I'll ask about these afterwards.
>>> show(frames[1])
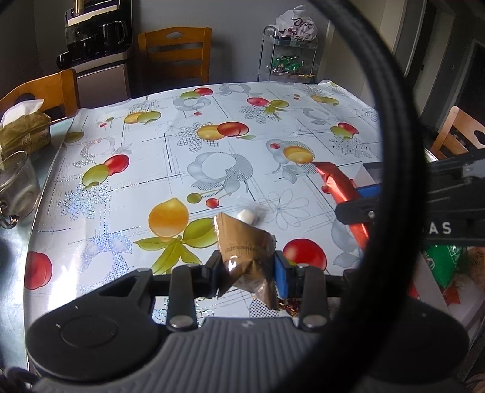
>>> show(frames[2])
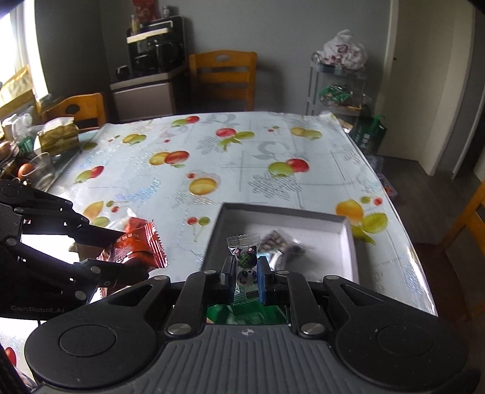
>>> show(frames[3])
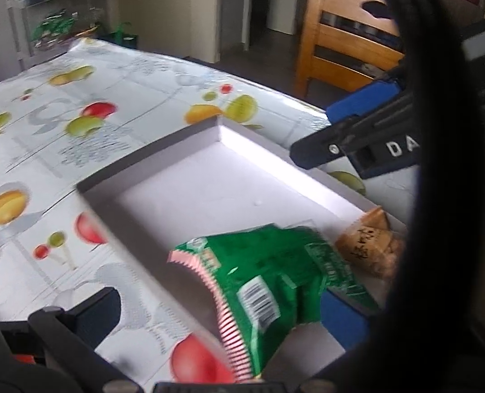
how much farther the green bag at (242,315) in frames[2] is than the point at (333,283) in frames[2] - 0.101 meters
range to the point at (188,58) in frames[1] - 1.088 meters
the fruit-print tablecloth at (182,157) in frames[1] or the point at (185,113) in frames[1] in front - the fruit-print tablecloth at (182,157) in frames[1]
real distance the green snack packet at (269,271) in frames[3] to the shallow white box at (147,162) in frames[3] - 0.200 meters
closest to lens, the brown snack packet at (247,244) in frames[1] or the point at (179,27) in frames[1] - the brown snack packet at (247,244) in frames[1]
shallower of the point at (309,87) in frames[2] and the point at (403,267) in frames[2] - the point at (403,267) in frames[2]
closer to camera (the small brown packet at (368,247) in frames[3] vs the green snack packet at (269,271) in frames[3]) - the green snack packet
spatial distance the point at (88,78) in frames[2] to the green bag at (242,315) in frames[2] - 1.661 meters
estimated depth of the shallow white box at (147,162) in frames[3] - 0.337 meters
